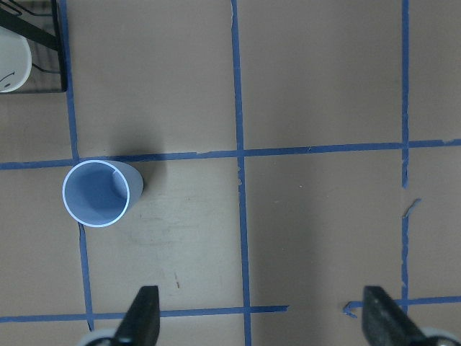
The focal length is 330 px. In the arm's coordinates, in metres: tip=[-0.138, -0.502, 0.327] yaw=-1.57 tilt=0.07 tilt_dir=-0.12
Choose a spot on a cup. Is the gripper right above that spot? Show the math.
Cup: at (101, 189)
Spot straight below the gripper: (241, 202)
Offset right in the image: about -0.198 m
Offset up in the image: about 0.027 m
Image right, in the arm's axes = (cos(yaw), sin(yaw)) = (cos(-1.57), sin(-1.57)) = (0.001, -1.000)
Image up, in the arm's axes = (-sin(yaw), cos(yaw)) = (1.000, 0.001)
Move = offset right * image right + offset up * image up = -0.198 * (0.001, -1.000) + 0.027 * (1.000, 0.001) = (0.027, 0.198) m
Goal = tip + move = (-0.138, -0.502) + (0.027, 0.198) = (-0.111, -0.304) m
Distance to move = sqrt(0.027^2 + 0.198^2) = 0.200 m
Lined up (within 0.02 m)? 0.200 >= 0.02, so no
